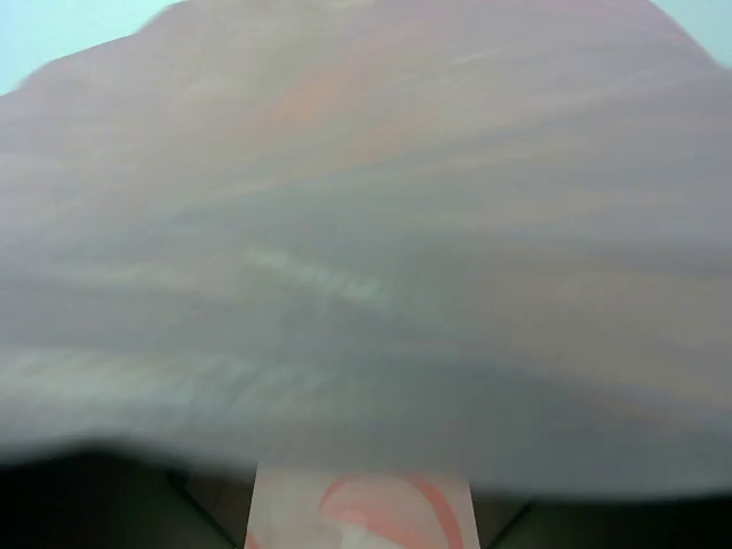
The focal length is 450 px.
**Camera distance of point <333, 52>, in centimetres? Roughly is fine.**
32 cm.

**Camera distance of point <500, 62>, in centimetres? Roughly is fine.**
29 cm.

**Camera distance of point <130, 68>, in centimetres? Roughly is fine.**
36 cm.

